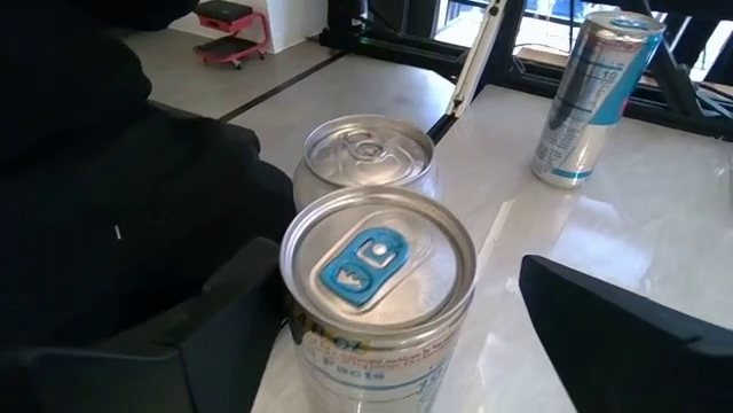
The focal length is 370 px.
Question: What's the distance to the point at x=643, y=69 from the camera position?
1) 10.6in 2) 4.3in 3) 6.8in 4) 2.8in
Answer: 1)

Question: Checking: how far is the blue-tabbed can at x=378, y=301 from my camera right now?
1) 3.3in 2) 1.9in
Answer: 1)

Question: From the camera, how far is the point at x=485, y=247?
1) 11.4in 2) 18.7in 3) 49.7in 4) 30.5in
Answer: 1)

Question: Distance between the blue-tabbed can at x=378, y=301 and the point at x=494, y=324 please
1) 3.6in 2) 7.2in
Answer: 2)

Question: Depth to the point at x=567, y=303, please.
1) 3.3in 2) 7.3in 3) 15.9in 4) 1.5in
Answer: 1)

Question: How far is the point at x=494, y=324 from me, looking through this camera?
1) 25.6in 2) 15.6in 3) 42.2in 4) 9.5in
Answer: 4)

